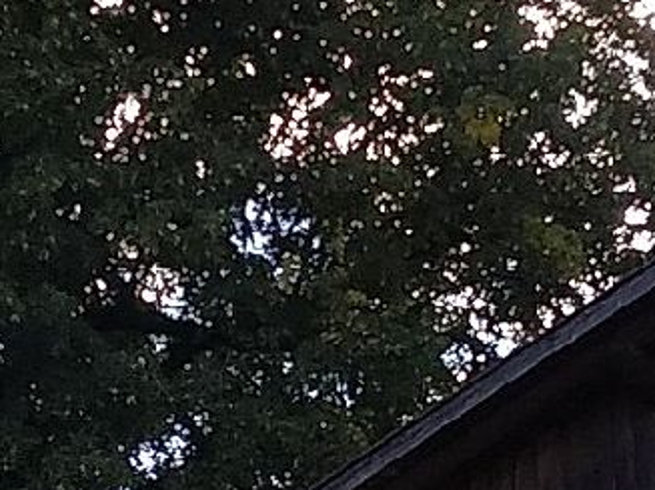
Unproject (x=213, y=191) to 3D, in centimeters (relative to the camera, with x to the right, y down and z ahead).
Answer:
(-75, -35, 1626)

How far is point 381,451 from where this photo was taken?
1068 centimetres

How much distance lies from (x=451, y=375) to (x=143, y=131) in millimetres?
2575

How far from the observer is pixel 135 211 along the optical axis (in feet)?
52.2

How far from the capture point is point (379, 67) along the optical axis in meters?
17.2

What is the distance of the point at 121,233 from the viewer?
15.9 metres

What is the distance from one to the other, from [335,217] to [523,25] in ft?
5.93

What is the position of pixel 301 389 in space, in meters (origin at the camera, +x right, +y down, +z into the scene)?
(-0.18, 0.92, 15.98)

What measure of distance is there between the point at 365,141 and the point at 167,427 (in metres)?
2.64

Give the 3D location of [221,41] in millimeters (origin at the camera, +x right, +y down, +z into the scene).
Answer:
(-768, -1457, 17899)

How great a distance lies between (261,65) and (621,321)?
7.82 metres

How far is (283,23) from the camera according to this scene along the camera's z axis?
17.5 m

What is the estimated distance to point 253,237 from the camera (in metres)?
17.0

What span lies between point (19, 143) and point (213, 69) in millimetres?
2249

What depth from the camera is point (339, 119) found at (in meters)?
17.0

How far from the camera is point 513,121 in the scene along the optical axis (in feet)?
54.5

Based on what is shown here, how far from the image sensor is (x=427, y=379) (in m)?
16.1

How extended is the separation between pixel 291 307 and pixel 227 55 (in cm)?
224
